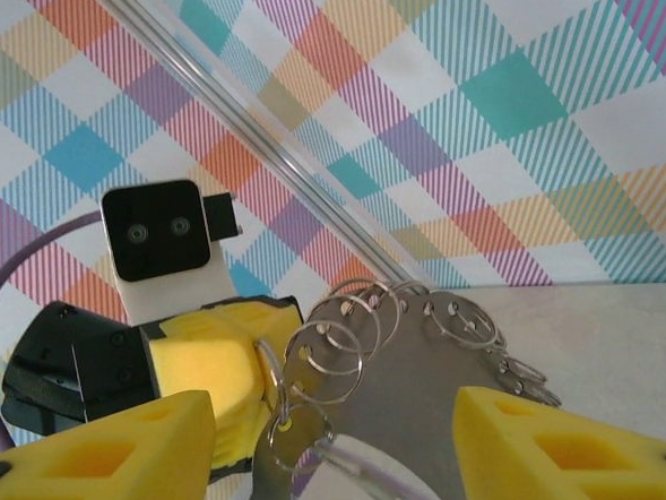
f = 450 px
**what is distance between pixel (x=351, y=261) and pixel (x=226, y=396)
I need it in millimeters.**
813

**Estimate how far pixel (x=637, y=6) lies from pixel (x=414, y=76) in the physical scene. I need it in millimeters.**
236

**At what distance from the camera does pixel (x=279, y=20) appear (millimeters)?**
600

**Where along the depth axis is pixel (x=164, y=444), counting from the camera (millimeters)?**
70

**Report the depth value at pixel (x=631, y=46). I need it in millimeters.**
378

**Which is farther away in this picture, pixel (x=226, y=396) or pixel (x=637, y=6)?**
pixel (x=637, y=6)

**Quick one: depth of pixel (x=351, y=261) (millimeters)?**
933

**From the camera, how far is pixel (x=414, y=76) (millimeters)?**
541

